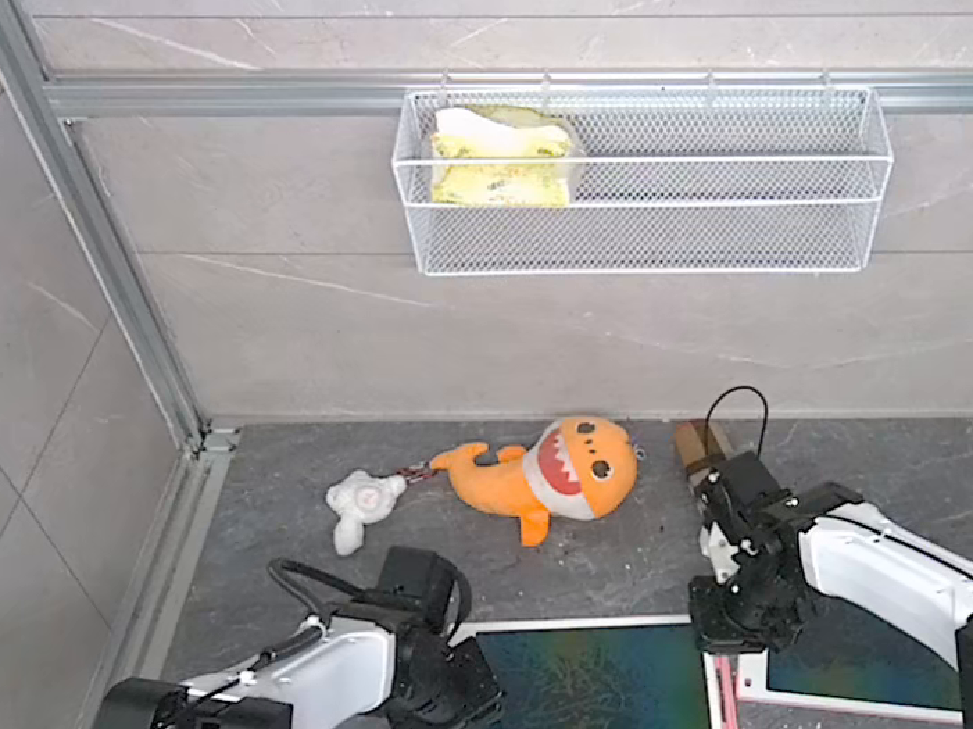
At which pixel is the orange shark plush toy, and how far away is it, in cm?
(575, 467), 107.0 cm
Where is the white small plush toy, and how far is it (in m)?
(358, 501), 1.100 m
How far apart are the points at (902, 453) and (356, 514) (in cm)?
63.7
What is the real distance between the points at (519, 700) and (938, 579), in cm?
47.4
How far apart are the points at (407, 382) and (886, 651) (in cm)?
63.7
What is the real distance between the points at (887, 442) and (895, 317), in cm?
15.4
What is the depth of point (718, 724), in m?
0.971
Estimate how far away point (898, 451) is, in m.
1.205
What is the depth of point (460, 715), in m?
0.866
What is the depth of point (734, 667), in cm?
100.7
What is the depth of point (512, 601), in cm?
106.7
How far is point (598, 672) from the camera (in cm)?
100.6
